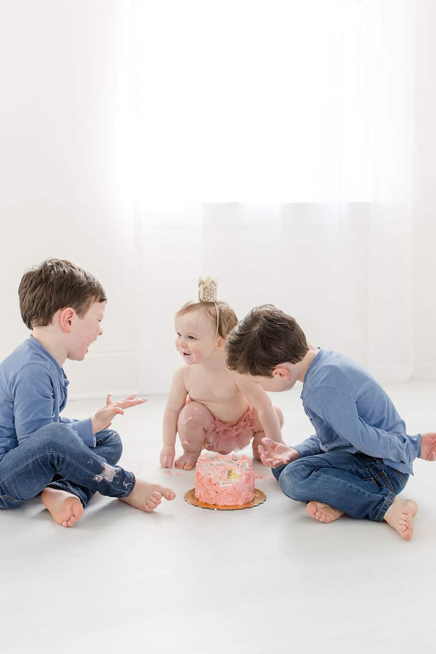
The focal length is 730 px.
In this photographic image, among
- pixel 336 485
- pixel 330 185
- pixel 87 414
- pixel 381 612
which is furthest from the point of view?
pixel 330 185

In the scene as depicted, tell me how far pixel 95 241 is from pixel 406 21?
1.49m

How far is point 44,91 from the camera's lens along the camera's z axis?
255 centimetres

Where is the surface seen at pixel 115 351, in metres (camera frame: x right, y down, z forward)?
(-0.38, 0.09, 2.71)

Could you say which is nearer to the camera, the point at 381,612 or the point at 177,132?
the point at 381,612

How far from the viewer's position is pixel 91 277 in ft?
5.31

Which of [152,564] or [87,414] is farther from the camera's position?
[87,414]

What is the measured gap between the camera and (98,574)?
4.04ft

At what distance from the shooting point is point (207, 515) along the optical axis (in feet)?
4.94

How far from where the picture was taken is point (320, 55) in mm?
2795

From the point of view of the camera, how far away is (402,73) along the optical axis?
2.88 meters

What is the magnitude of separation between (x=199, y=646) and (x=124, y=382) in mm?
1775

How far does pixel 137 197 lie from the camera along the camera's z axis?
2.59 metres

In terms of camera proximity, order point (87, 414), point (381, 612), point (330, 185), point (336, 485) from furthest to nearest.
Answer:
point (330, 185), point (87, 414), point (336, 485), point (381, 612)

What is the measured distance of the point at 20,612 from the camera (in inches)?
43.3

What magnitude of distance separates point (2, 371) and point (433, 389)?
179 cm

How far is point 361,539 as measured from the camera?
4.47 feet

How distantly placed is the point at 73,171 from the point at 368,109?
1.17m

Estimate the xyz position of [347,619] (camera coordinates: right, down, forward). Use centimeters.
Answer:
(19, 43, 107)

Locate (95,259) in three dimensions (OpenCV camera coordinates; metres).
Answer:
(-0.45, -0.25, 2.66)

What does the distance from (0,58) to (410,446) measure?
75.1 inches

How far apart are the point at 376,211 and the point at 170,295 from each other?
0.91 metres
